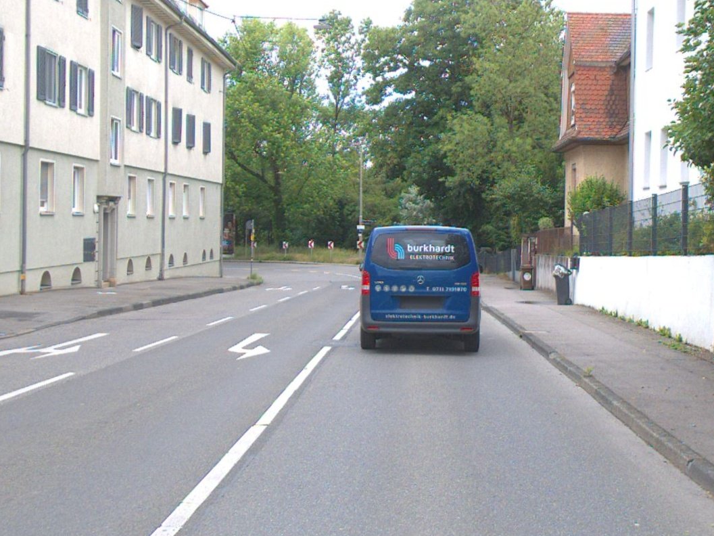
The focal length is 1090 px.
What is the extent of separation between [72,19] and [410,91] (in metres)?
32.1

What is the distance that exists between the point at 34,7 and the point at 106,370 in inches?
711

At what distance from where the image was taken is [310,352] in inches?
644

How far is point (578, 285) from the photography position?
30787 mm

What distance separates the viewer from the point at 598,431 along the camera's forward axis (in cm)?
965

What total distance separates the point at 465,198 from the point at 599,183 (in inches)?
1013

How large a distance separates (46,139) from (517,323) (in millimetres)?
15688

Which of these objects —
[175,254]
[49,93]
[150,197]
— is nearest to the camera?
[49,93]

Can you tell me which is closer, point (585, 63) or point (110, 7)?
point (110, 7)

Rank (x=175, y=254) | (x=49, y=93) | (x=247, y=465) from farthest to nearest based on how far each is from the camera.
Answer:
(x=175, y=254), (x=49, y=93), (x=247, y=465)

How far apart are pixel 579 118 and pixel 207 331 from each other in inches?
839

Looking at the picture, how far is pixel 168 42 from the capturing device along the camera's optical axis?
4522cm

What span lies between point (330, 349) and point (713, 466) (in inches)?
384

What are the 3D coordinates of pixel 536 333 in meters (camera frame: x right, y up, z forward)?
(3.15, -1.11, 19.05)

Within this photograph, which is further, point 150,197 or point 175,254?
point 175,254

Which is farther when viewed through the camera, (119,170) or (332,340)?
(119,170)

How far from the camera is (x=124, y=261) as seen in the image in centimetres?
3965

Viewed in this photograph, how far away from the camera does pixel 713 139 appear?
13.5 meters

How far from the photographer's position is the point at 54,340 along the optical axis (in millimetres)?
19377

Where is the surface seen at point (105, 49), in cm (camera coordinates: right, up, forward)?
(-822, 680, 3603)

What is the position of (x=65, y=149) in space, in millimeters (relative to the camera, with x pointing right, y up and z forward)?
(-8524, 3324, 32439)

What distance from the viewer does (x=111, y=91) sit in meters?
36.3

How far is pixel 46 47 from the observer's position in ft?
101
